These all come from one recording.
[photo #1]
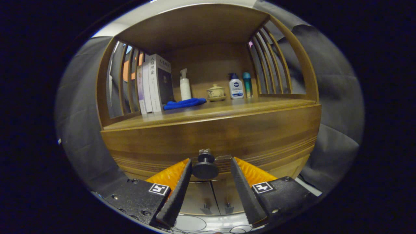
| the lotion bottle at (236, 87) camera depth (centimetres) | 49.1 |
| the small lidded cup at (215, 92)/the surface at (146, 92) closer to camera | surface at (146, 92) |
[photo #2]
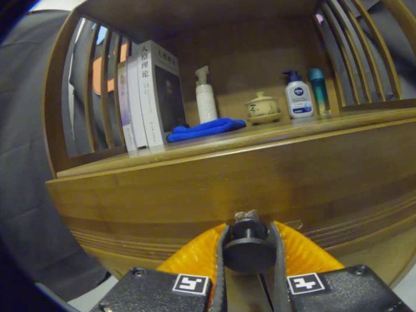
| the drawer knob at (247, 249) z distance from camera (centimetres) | 10.3 |
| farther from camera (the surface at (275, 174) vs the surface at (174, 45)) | surface at (174, 45) |
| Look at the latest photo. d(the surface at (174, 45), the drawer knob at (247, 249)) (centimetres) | 65.3 |
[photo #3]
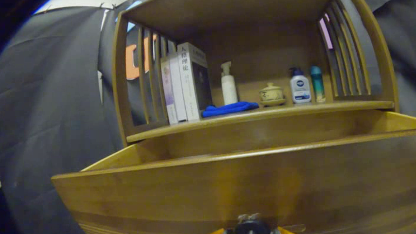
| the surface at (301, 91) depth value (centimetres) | 55.4 |
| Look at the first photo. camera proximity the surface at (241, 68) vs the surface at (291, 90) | surface at (291, 90) |
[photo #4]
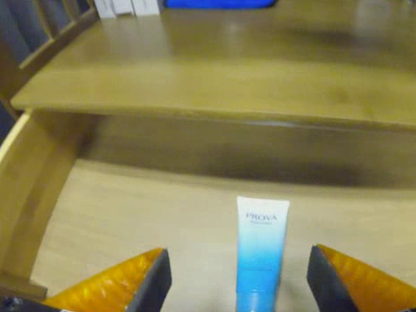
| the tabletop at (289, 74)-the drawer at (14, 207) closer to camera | tabletop |
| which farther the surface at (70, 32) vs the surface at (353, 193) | surface at (70, 32) |
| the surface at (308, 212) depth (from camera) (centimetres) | 25.3 |
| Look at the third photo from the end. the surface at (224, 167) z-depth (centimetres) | 13.8 |
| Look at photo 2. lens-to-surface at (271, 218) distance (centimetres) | 13.8 |
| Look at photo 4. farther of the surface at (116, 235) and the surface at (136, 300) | surface at (116, 235) |
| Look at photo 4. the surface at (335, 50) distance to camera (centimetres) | 21.6 |
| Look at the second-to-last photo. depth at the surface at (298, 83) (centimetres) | 55.8 |
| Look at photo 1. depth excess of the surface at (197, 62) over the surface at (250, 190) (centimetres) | 44.1 |
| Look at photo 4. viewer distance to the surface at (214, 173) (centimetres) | 29.5 |
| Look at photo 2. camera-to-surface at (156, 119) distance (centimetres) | 39.6 |
